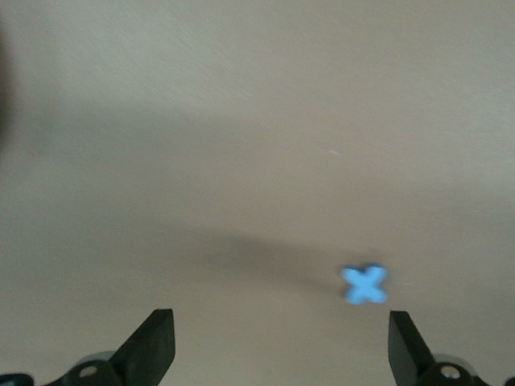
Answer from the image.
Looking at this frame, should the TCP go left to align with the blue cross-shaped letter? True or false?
False
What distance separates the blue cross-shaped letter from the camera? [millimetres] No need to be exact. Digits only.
230
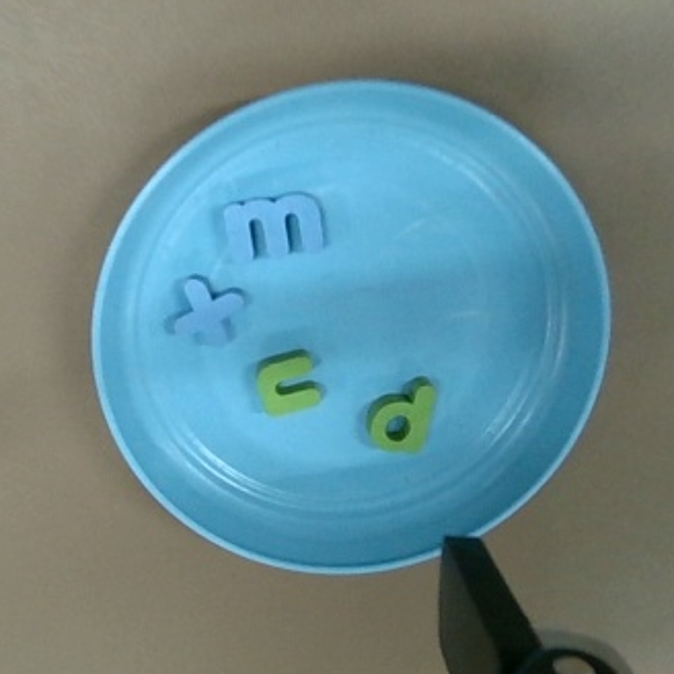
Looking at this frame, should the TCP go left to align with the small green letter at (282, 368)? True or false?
False
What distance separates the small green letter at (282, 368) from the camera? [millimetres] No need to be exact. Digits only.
320
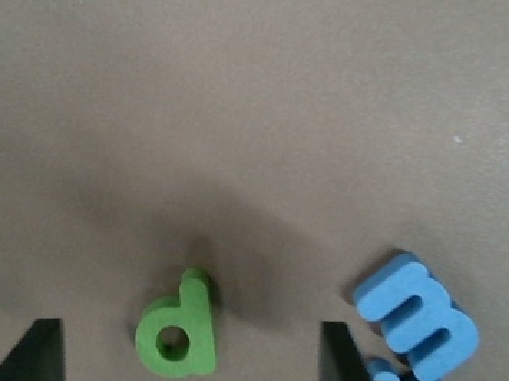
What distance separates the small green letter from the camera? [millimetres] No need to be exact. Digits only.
167
